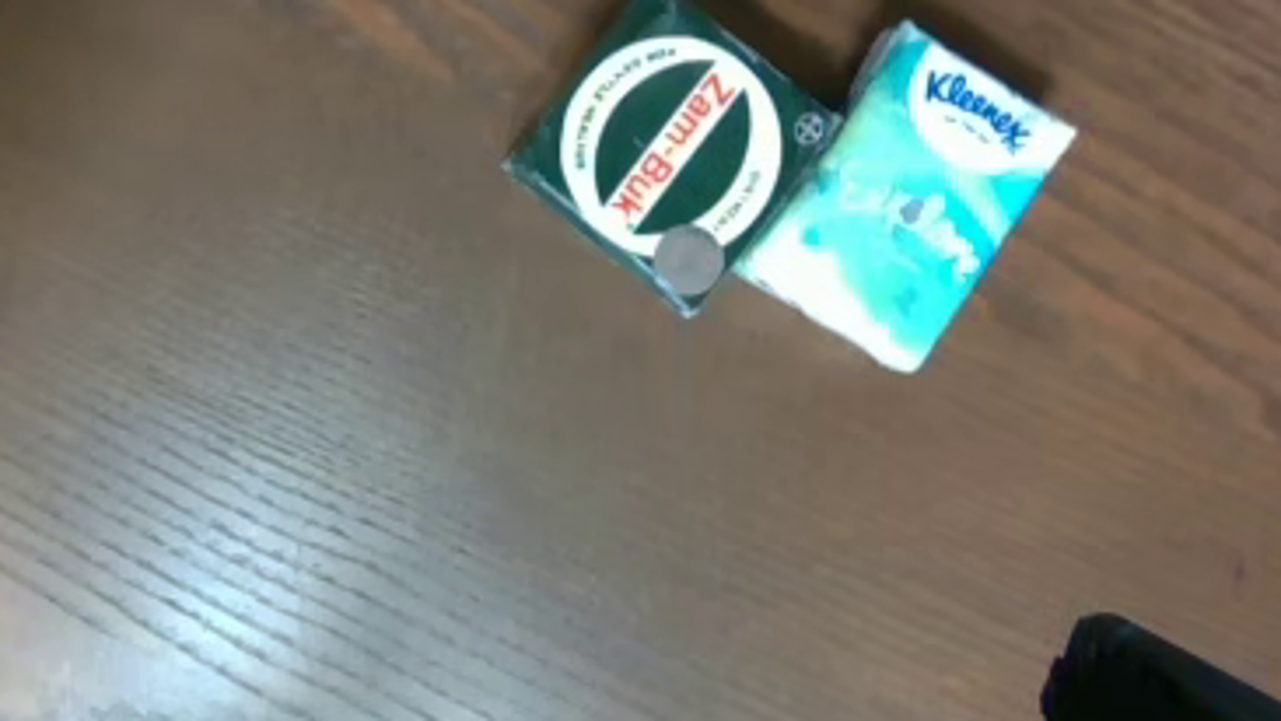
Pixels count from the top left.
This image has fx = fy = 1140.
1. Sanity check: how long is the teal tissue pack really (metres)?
0.073 metres
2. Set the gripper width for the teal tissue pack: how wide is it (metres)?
0.047 metres
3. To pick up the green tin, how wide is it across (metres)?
0.059 metres
